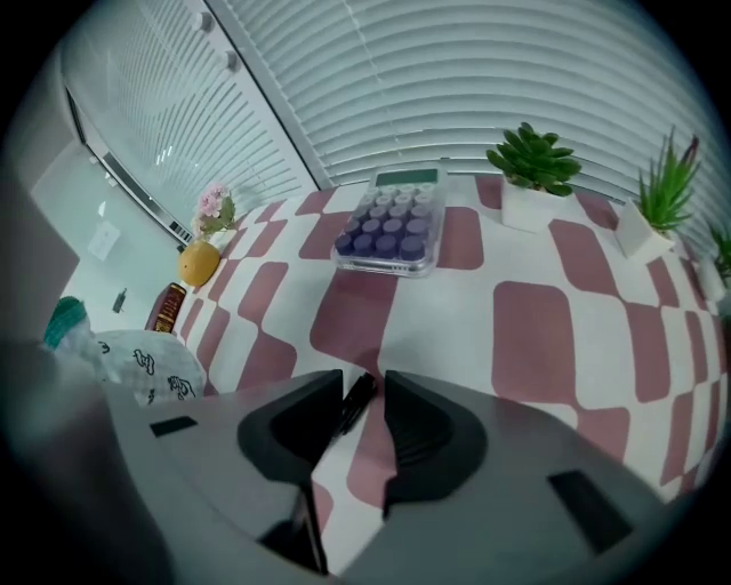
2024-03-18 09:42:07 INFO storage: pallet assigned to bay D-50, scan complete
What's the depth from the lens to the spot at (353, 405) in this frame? 9.3 centimeters.
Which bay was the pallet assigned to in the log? The pallet was assigned to bay D-50.
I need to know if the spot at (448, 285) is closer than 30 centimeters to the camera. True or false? True.
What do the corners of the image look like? The corners are dark, as the wide-angle view fades to black around the edges.
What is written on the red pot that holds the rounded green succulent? The pot holding that succulent is white, not red, and no writing can be seen on it.
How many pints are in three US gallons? There are 24 US pints in three US gallons.
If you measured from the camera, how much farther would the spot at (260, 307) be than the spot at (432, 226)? 5.4 centimeters.
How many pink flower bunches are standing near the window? There is one pink flower bunch near the window.
